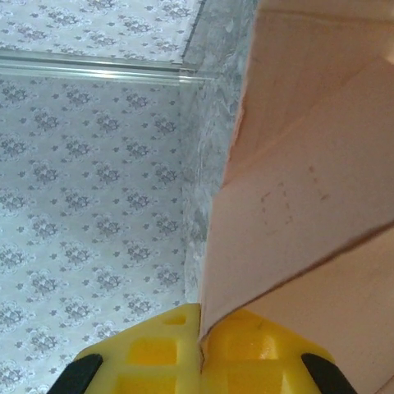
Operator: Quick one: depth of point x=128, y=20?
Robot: 57.6 centimetres.
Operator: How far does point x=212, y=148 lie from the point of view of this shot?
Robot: 46.3 centimetres.
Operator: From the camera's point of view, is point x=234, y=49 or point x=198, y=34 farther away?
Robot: Point x=198, y=34.
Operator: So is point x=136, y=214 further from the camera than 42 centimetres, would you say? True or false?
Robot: True.
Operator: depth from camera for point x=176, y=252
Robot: 72.5 centimetres.
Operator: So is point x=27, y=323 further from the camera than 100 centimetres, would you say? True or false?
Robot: False.
